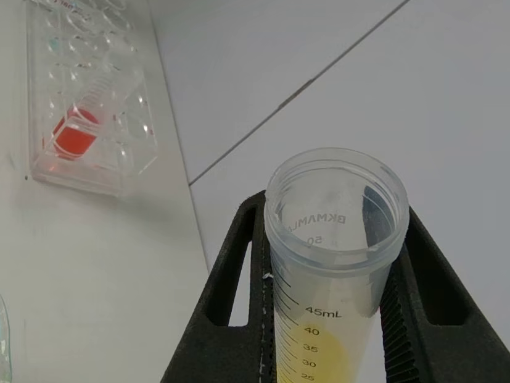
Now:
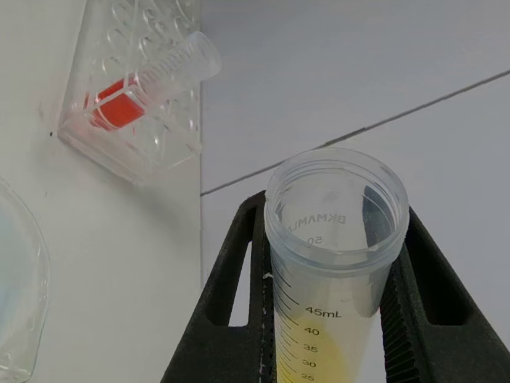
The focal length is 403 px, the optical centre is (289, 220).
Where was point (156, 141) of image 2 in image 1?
[123, 152]
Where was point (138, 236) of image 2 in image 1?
[133, 241]
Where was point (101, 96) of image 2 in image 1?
[54, 133]
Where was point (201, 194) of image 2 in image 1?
[189, 183]
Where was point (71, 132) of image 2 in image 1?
[43, 170]
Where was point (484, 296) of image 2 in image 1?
[439, 217]
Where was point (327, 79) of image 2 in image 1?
[269, 42]
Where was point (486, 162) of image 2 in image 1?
[423, 84]
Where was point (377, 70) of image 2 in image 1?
[310, 19]
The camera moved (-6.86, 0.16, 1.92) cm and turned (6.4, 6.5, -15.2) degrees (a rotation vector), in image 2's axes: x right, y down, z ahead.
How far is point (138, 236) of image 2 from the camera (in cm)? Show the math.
Same point in image 1: (133, 241)
Lens distortion: small
Without the rotation = (133, 241) rotated by (-6.4, -6.5, 15.2) degrees = (71, 238)
Shift in x = 71 - 138 = -67 px
Pixels from centre = 71 - 289 = -218 px
Depth = (focal length × move right - pixels from centre × move ahead) / shift = (403 × (-6.86) - (-218) × 1.92) / (-67) = (-2764.58 - (-418.56)) / (-67) = -2346.02 / (-67) = 35.0 cm
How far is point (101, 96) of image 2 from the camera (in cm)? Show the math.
Same point in image 1: (54, 133)
Lens distortion: small
Without the rotation = (54, 133) rotated by (-6.4, -6.5, 15.2) degrees = (24, 107)
Shift in x = 24 - 101 = -77 px
Pixels from centre = 24 - 289 = -265 px
Depth = (focal length × move right - pixels from centre × move ahead) / shift = (403 × (-6.86) - (-265) × 1.92) / (-77) = (-2764.58 - (-508.8)) / (-77) = -2255.78 / (-77) = 29.3 cm
